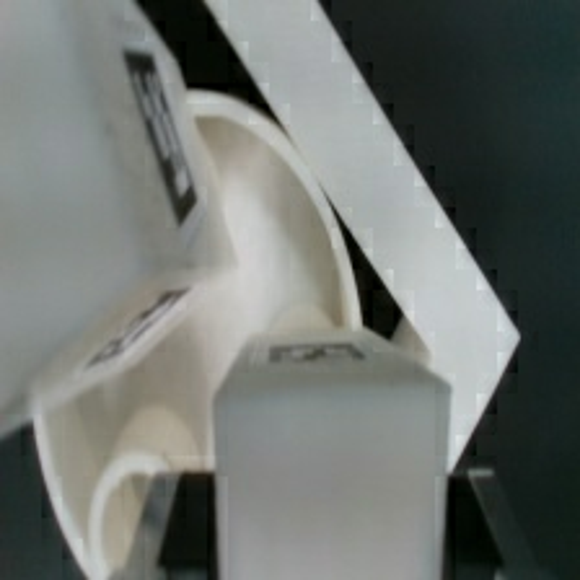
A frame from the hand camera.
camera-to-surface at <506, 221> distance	15 cm
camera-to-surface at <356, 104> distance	12 cm
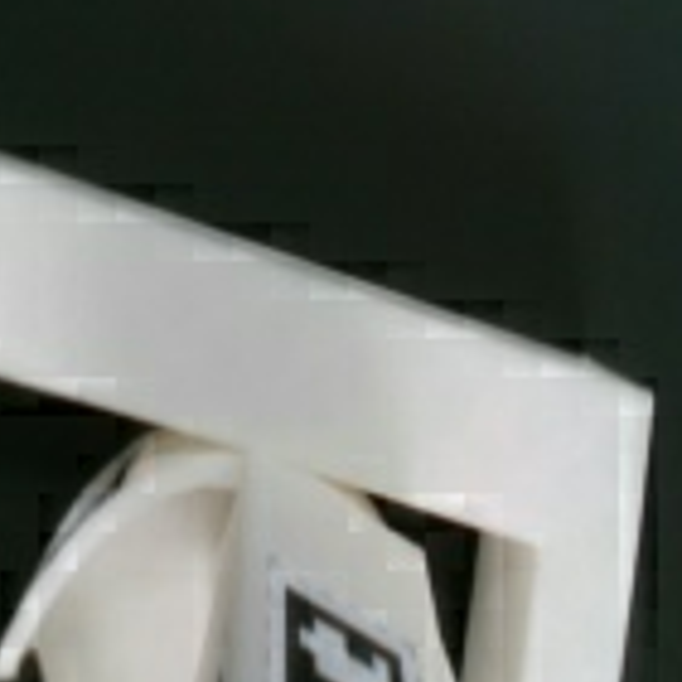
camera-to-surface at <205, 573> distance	16 cm
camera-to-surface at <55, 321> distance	13 cm
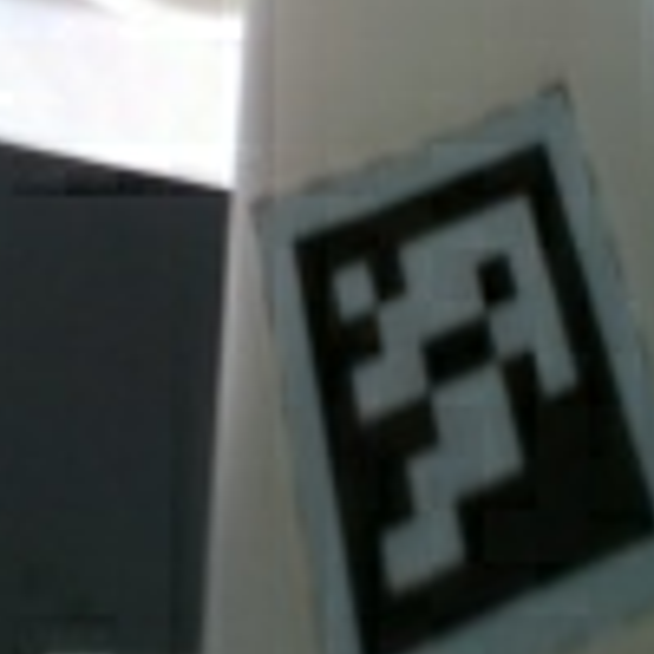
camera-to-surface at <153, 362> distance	26 cm
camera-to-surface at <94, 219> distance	24 cm
